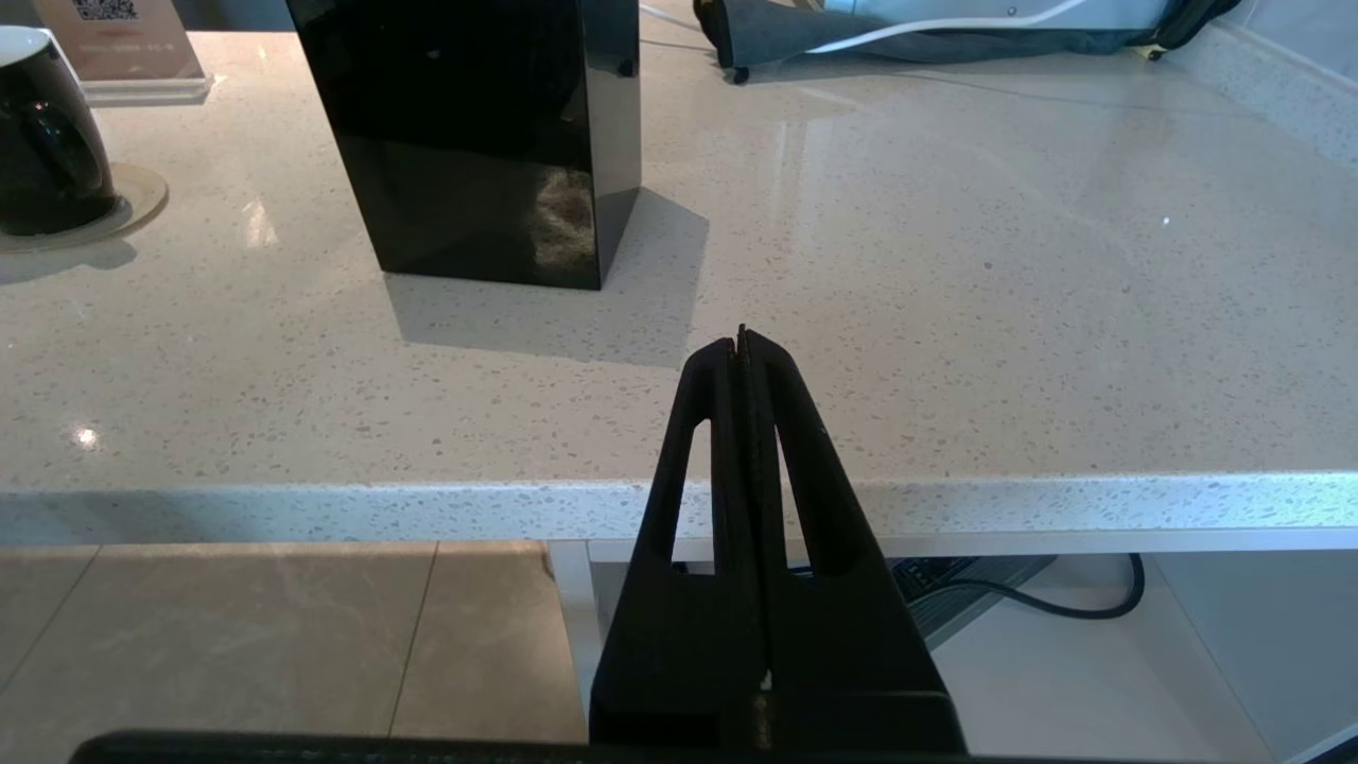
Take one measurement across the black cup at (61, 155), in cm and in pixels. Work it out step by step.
Actual size ≈ 10.4 cm
Edges: (61, 48), (61, 231)
Size in the image = 231 - 48 = 183 px
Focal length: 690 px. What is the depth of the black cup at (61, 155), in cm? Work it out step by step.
Distance = focal length × actual size / size in the image = 690 × 10.4 / 183 = 39.2 cm
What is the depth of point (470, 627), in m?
1.113
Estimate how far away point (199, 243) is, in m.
0.410
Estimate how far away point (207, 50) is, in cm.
64.6
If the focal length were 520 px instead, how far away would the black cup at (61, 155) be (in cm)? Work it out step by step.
Distance = focal length × actual size / size in the image = 520 × 10.4 / 183 = 29.6 cm
